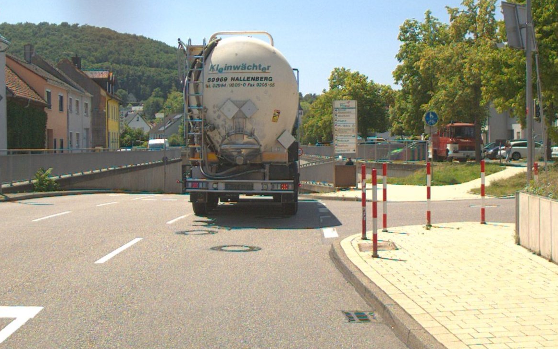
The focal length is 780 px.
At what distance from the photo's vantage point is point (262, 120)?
52.6 feet

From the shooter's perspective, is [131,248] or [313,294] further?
[131,248]

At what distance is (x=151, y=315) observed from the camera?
23.7ft

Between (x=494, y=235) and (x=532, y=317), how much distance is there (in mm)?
5571

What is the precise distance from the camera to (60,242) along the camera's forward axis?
12567 mm

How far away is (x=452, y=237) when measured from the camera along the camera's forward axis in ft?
38.5

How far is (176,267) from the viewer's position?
1006 centimetres

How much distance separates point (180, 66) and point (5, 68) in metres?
35.3

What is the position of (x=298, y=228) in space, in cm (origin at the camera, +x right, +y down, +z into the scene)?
(37, 100, 1522)

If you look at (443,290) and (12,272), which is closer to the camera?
(443,290)

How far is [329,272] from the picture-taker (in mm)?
9842

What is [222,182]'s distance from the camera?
15.9 meters

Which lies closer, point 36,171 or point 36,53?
point 36,171

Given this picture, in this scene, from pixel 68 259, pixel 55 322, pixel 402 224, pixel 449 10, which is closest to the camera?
pixel 55 322

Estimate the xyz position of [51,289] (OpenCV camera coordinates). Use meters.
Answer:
(-2.44, 1.18, 8.28)

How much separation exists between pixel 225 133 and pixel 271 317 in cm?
903

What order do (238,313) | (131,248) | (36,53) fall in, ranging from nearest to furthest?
(238,313), (131,248), (36,53)

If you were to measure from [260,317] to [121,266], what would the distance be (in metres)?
3.55

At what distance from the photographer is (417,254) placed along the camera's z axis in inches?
401

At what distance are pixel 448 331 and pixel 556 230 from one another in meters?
3.64

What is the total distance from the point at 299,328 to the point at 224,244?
5.90 meters

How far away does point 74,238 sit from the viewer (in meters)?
13.3

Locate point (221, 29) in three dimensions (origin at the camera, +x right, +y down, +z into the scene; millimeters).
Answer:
(-1215, -2947, 16373)
